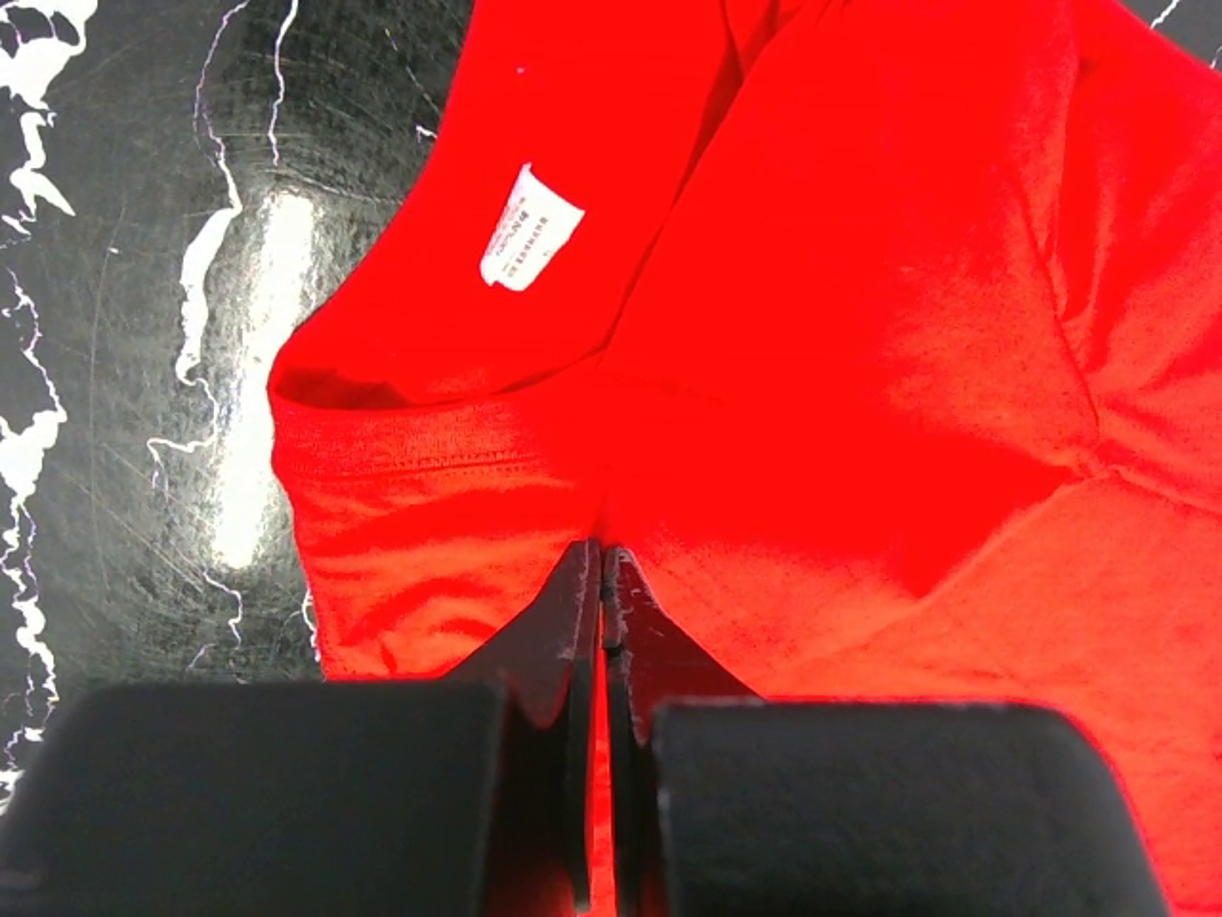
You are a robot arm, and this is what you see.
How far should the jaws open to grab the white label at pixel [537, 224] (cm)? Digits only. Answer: 1.5
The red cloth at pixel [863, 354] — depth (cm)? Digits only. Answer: 22.4
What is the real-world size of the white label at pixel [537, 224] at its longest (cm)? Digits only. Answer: 2.8
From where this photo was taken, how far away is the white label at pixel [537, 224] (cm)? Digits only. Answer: 18.0
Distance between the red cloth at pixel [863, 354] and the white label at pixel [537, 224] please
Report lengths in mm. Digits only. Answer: 107
